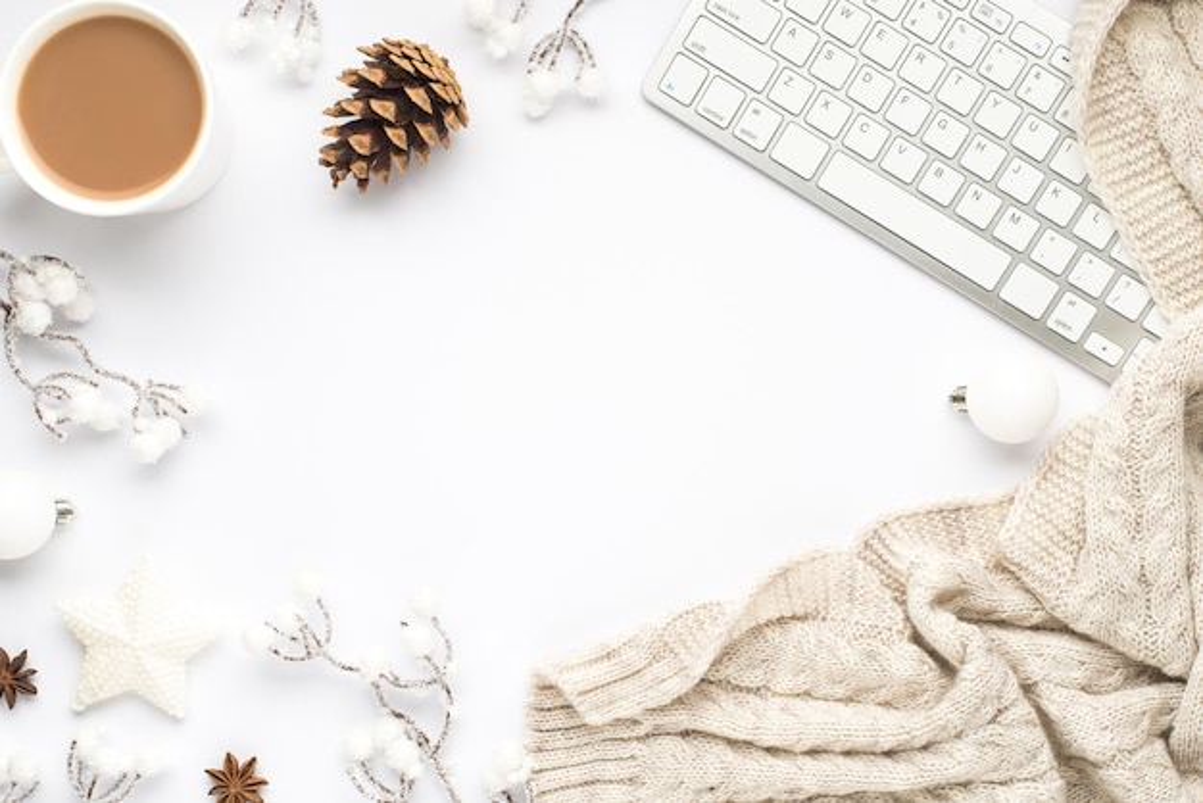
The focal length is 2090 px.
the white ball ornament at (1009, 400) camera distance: 0.887 meters
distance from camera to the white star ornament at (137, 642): 0.909 meters
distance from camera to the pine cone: 0.887 meters
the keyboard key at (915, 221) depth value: 0.910 meters
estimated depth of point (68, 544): 0.926 meters
